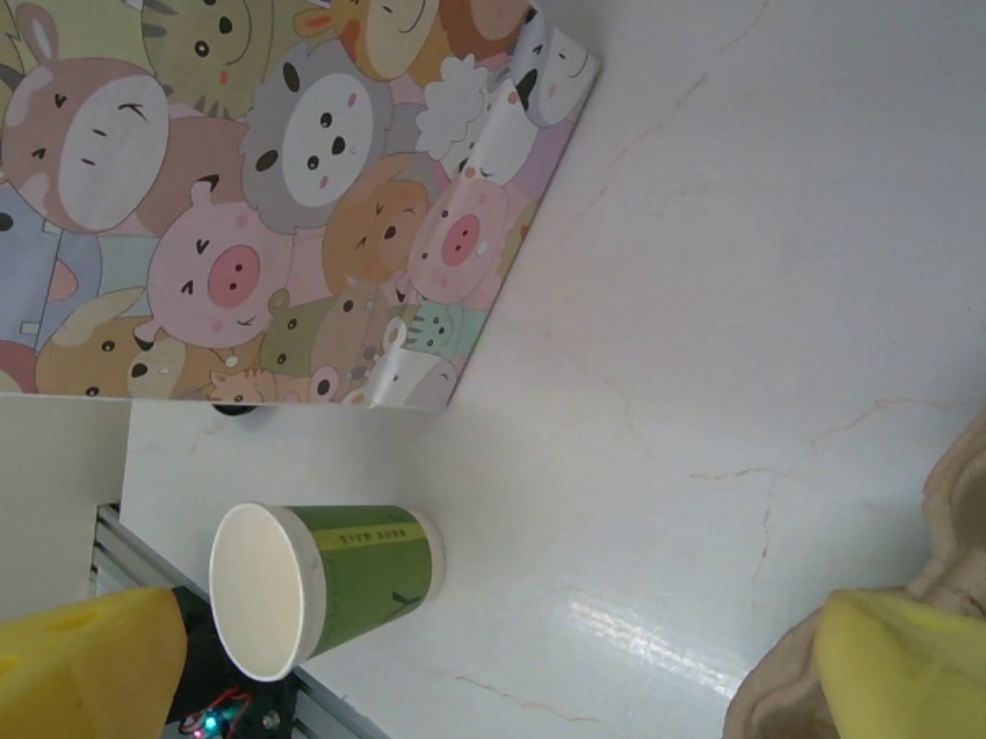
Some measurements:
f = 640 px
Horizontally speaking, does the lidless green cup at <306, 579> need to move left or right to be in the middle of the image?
right
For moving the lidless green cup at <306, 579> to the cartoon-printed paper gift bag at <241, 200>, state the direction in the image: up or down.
up
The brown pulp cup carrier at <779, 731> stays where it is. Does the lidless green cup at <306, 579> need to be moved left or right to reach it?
right
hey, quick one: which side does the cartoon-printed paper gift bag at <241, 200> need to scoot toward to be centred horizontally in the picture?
right
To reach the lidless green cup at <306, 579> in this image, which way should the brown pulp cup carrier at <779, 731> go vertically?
up
